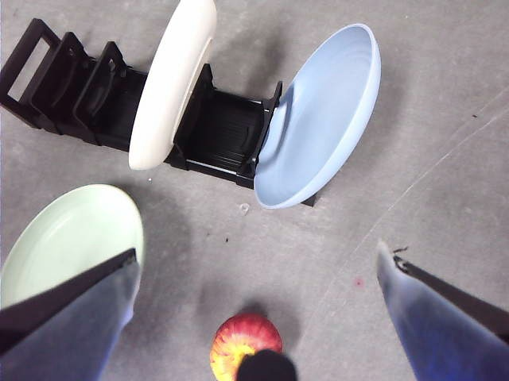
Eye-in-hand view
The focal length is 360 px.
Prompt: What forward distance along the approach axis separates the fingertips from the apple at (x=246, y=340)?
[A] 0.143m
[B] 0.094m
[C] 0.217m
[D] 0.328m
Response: A

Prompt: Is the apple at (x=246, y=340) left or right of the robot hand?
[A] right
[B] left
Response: B

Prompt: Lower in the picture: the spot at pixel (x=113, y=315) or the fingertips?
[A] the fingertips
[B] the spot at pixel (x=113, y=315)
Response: B

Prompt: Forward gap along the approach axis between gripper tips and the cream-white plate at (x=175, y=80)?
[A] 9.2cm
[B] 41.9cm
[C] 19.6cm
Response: C

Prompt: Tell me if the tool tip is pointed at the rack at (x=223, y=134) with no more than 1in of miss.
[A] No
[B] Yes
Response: A

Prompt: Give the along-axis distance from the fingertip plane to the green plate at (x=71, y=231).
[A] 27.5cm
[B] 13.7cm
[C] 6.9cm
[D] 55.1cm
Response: A

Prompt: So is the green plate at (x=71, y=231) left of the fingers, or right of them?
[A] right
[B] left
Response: B

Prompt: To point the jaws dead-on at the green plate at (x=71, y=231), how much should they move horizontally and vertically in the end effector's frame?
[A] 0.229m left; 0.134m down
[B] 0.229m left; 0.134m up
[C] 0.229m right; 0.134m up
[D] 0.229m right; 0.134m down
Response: A

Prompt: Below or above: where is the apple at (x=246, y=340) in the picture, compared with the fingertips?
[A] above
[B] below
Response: B

